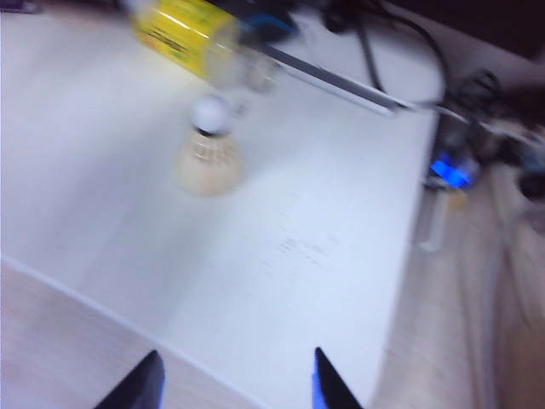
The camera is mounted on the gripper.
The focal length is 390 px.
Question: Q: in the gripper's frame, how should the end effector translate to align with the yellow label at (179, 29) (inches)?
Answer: Left by 3.5 inches; up by 1.2 inches.

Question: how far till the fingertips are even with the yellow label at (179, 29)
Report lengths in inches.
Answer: 12.9 inches.

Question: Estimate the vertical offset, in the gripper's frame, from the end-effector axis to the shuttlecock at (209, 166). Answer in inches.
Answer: Down by 2.3 inches.

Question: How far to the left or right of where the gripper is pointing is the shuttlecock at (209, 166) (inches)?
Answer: Left by 2.0 inches.

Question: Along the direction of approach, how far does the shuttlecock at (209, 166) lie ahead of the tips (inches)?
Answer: 8.8 inches.

